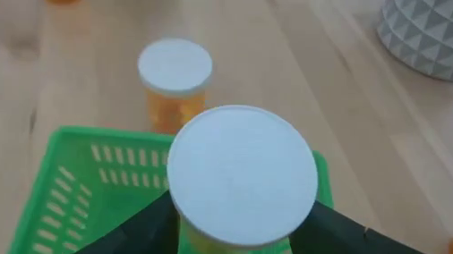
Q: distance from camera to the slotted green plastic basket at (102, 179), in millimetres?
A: In this image, the depth of the slotted green plastic basket at (102, 179) is roughly 189 mm.
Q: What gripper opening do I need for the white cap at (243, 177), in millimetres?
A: The real width of the white cap at (243, 177) is roughly 43 mm.
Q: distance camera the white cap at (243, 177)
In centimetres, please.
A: The camera is separated from the white cap at (243, 177) by 9 cm.
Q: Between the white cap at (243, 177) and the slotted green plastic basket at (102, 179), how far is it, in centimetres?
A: The segment joining the slotted green plastic basket at (102, 179) and the white cap at (243, 177) has a length of 13 cm.
